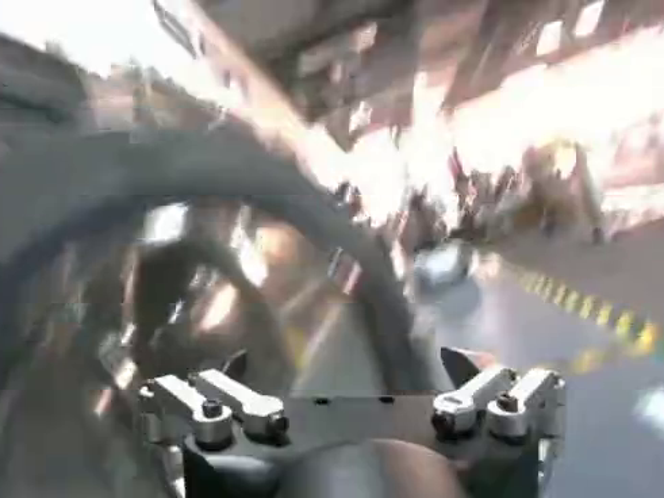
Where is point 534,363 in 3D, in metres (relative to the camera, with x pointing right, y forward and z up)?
(0.794, 1.742, -0.448)

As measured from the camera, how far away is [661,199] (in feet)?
11.30

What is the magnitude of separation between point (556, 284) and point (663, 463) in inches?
78.06

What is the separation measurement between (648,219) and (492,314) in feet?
6.32

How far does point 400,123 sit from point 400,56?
1.11 metres

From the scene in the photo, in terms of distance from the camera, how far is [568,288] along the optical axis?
259.0cm

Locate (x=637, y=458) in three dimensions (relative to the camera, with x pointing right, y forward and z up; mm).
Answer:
(695, 1007, -476)

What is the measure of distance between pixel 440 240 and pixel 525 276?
5.151 feet

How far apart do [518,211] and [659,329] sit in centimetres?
408.9

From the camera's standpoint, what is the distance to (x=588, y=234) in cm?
399.9

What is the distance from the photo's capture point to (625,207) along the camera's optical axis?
3.68 m

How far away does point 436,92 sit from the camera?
7793mm

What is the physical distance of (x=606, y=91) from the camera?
515.8 cm

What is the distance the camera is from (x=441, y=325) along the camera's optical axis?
2.92m

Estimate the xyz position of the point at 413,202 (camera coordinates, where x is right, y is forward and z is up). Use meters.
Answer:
(0.881, 4.877, 0.505)

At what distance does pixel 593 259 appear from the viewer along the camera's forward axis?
10.219 ft

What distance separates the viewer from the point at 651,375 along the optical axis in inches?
52.21

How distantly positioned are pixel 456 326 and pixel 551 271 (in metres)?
1.02
